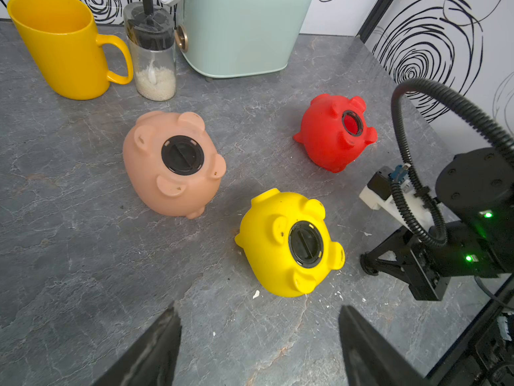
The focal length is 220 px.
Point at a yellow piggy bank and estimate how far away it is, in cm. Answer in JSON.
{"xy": [262, 260], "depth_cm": 23.2}
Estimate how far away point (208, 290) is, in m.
0.275
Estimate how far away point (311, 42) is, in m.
0.624
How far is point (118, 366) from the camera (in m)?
0.063
